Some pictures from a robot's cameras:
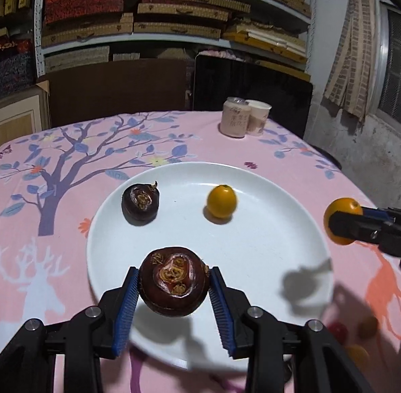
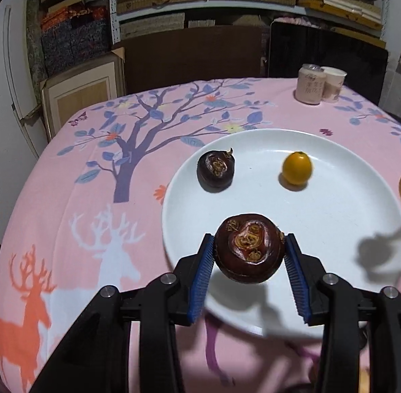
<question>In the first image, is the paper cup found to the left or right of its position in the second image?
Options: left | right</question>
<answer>left</answer>
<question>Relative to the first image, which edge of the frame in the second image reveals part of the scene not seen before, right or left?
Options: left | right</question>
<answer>left</answer>
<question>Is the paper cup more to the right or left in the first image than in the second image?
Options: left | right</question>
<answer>left</answer>
